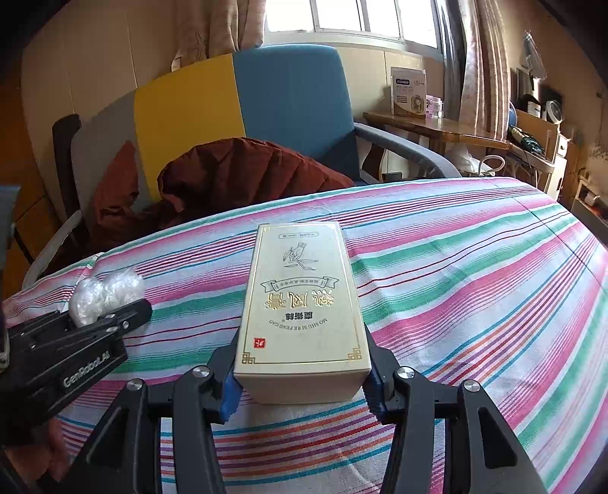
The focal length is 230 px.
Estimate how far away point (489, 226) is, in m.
0.206
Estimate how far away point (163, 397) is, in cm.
6.3
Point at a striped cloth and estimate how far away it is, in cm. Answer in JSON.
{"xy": [480, 280], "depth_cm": 15.3}
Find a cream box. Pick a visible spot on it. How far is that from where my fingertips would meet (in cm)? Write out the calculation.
Where the fingertips would meet: at (304, 329), depth: about 12.9 cm
Cream box: at (303, 344), depth: about 8.5 cm
Ahead = object depth - fingertip depth = 8.5 - 12.9 = -4.4 cm
Right of the fingertips: about -0.1 cm
Down from the fingertips: about -0.7 cm
Distance = sqrt(ahead^2 + right^2 + down^2) = sqrt((-4.4)^2 + (-0.1)^2 + (-0.7)^2) = 4.5 cm
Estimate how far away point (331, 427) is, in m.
0.098
